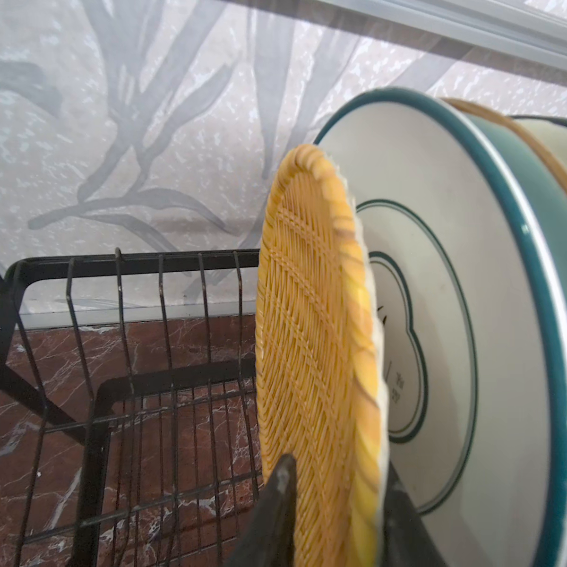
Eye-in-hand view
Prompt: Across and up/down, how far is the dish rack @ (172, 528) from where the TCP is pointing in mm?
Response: For a straight-on approach to the dish rack @ (172, 528), shift the end effector 162mm to the left and 262mm down.

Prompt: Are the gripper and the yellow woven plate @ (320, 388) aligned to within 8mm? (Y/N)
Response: N

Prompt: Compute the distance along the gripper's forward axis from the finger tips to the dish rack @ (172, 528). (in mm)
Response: In the pointing direction, the distance still to close between the jaws and the dish rack @ (172, 528) is 122mm.

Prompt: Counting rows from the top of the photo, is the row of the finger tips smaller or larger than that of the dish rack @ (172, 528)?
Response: The row number is smaller for the finger tips.

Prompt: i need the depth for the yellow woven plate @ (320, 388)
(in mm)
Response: The yellow woven plate @ (320, 388) lies at roughly 147mm from the camera.

